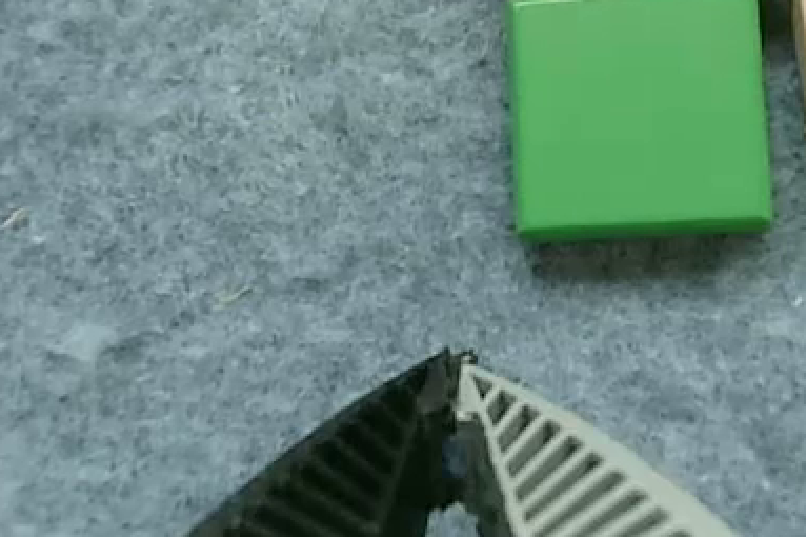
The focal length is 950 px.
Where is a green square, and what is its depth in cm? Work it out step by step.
Pixel: (638, 78)
Edges: (514, 115), (764, 104)
Size in pixels = sqrt((764 - 514)^2 + (115 - 104)^2) = 250 px
Physical size: about 3.4 cm
Depth = focal length * physical size / size in pixels = 950 * 3.4 / 250 = 12.9 cm
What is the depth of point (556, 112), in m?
0.132
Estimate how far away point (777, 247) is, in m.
0.135
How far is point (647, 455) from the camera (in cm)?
13.3
